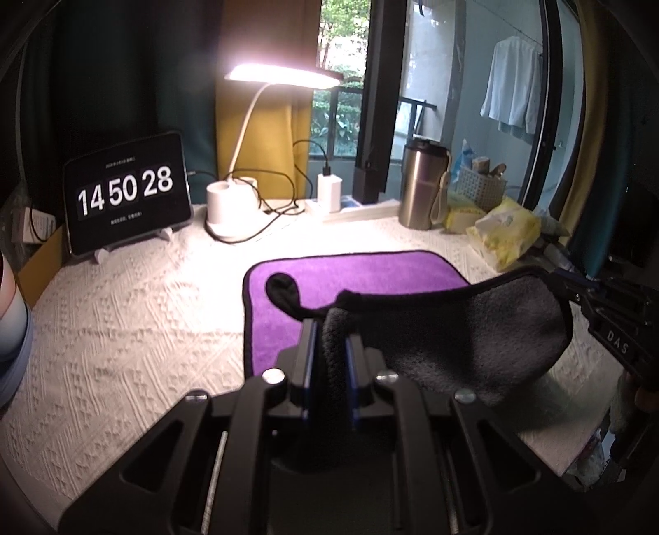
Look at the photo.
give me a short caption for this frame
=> A robot gripper folds a cloth on a table by a window.
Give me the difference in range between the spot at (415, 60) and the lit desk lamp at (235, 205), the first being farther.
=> 144.9 centimeters.
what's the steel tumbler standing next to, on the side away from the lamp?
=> It's next to a small light-coloured basket with things in it.
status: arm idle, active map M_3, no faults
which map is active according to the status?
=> M_3
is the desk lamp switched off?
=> No, the lamp is lit.
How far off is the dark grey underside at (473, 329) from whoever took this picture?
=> 16.7 centimeters.
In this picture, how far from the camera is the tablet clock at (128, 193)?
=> 32.1 centimeters.
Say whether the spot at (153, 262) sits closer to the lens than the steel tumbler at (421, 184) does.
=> Yes.
